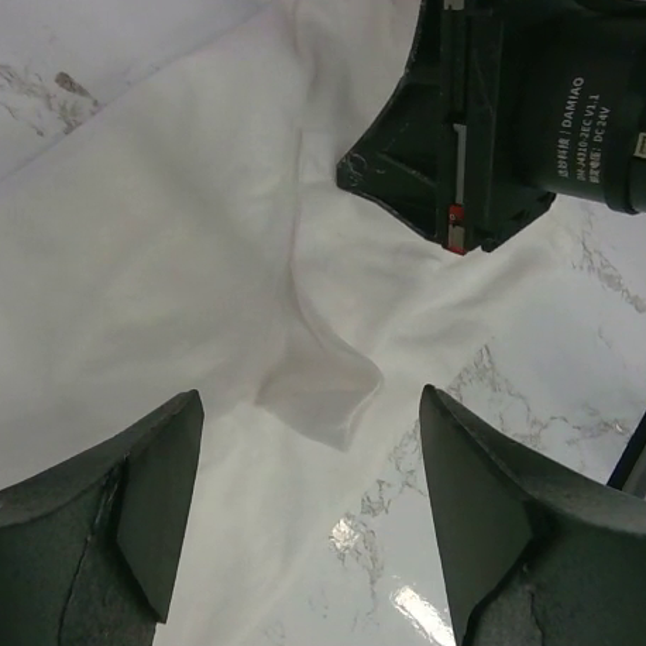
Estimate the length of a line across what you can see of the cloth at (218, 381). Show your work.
True span ≈ 21.6 cm
Edges: (59, 142), (320, 533)
Span in pixels = √((320 − 59)² + (533 − 142)²) = 470 px
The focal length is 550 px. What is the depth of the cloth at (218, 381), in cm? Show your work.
Depth = focal length × true span ÷ span in pixels = 550 × 21.6 ÷ 470 = 25.3 cm
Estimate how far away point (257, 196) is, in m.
0.275
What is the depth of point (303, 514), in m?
0.272
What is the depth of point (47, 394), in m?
0.225
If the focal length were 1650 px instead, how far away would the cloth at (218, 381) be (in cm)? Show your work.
Depth = focal length × true span ÷ span in pixels = 1650 × 21.6 ÷ 470 = 75.8 cm
